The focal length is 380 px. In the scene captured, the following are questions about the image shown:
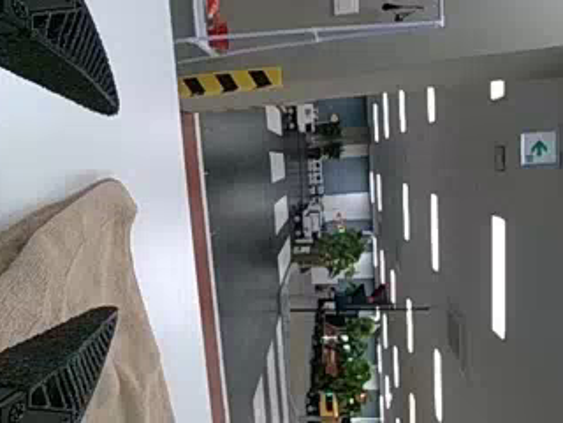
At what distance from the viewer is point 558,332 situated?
3.04 meters

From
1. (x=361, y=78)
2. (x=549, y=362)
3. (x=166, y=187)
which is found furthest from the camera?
(x=549, y=362)

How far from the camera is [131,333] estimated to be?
40.5cm

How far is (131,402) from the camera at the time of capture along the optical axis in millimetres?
392

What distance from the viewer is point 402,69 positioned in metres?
2.08

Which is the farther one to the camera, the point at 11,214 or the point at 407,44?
the point at 407,44

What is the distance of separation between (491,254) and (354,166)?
4.80m

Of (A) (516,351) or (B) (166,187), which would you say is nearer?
(B) (166,187)

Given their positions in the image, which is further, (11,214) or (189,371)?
(189,371)

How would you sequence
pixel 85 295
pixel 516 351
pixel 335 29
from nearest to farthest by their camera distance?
pixel 85 295
pixel 335 29
pixel 516 351

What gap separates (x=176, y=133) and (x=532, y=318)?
387.9cm

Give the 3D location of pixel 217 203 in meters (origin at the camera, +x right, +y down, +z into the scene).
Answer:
(-0.595, -0.074, 3.501)

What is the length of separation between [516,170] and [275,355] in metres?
4.14

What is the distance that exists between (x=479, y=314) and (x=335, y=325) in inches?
219.81

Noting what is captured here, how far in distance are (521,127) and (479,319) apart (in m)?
2.45

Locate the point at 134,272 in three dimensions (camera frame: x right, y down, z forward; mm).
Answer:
(-170, 70, 434)

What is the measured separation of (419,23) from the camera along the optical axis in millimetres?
1710

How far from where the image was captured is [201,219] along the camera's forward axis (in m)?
3.02

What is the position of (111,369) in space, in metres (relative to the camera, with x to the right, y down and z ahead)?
(-0.166, 0.153, 0.364)

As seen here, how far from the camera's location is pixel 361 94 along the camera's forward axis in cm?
271.6

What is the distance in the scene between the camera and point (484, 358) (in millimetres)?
4603

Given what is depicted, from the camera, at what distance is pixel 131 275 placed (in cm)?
39.4

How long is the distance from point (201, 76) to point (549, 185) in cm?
276.4
